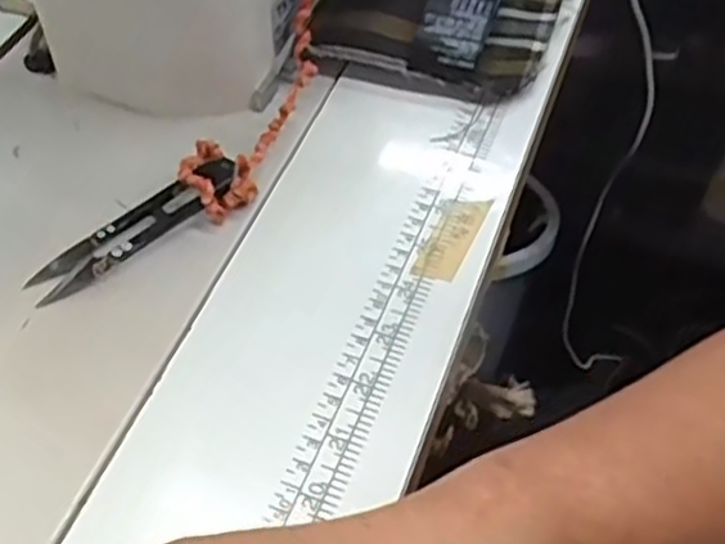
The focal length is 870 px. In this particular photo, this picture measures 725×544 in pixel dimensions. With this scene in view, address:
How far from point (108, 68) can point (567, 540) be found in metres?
0.311

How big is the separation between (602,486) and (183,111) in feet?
0.919

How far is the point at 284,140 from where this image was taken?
1.408 ft

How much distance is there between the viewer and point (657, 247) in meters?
1.186

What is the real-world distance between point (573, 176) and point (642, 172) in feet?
0.568

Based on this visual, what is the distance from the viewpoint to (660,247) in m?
1.187

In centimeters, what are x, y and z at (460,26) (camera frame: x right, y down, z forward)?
(5.0, -12.6, 44.5)

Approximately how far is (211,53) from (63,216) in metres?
0.104

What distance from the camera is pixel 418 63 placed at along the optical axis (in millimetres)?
443

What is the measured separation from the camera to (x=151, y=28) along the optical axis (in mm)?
404

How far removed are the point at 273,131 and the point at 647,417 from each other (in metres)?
0.224

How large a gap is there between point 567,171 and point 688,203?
0.258 metres

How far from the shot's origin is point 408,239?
1.276ft

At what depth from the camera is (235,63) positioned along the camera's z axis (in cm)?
42.6

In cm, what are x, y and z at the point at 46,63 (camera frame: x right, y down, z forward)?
(-16.7, -11.0, 46.0)

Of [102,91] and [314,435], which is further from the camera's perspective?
[102,91]

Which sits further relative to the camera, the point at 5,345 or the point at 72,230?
the point at 72,230

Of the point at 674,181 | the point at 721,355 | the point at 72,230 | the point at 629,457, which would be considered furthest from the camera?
the point at 674,181

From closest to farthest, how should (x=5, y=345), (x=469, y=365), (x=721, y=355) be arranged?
(x=721, y=355), (x=5, y=345), (x=469, y=365)

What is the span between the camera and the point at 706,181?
112.6cm

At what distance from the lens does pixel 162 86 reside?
42.7 centimetres

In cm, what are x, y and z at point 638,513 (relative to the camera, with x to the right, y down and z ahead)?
(8.1, 7.1, 25.6)

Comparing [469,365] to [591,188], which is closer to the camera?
[469,365]
